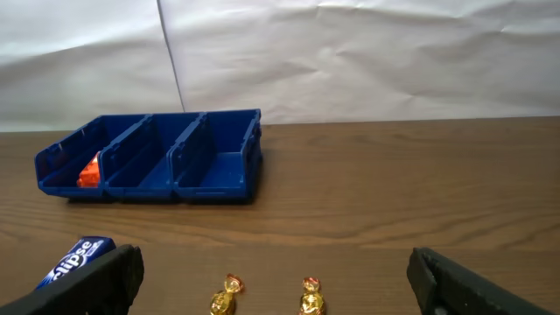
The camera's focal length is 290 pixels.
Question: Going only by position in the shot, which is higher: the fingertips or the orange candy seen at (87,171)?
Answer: the orange candy seen at (87,171)

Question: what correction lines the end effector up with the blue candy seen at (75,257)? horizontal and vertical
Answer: 0.214 metres to the left, 0.156 metres down

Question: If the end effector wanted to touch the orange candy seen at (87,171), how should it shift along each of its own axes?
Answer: 0.287 metres to the left, 0.139 metres down, 0.283 metres forward

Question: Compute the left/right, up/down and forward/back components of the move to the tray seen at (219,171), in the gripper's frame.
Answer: 0.103 metres to the left, 0.164 metres down, 0.329 metres forward

